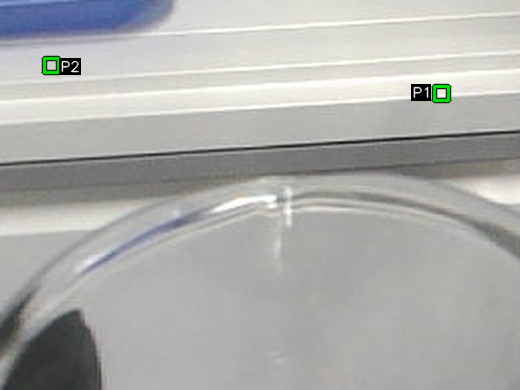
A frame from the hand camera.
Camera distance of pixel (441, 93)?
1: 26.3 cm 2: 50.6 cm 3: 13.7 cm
2
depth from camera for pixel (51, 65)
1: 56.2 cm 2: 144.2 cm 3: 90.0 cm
1
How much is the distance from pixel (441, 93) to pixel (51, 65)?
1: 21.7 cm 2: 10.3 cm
1
